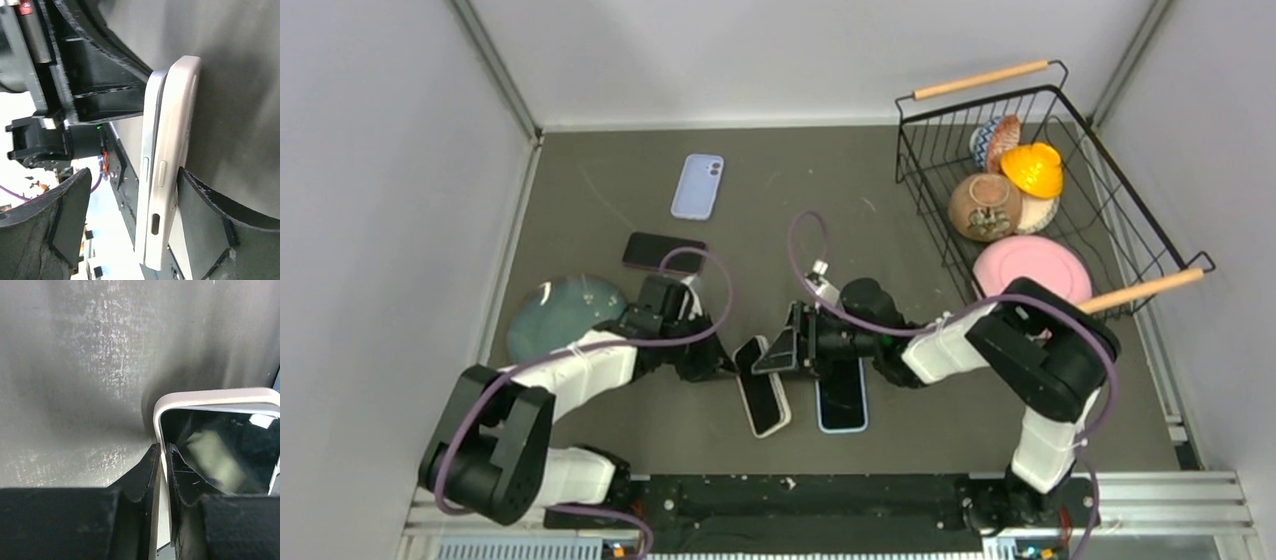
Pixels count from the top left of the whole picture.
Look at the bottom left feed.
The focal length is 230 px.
the white phone case located at (217,396) depth (from camera):
11.7 cm.
sensor-to-pixel (150,465) distance:
10.4 cm.
pixel (33,295) depth from viewpoint:
8.3 cm.
pixel (59,476) z-depth:
12.9 cm.
pixel (21,361) depth from viewpoint:
9.1 cm.
pixel (1,345) depth (from camera):
8.6 cm.
pixel (164,354) z distance from camera:
12.3 cm.
distance from camera to pixel (265,403):
11.1 cm.
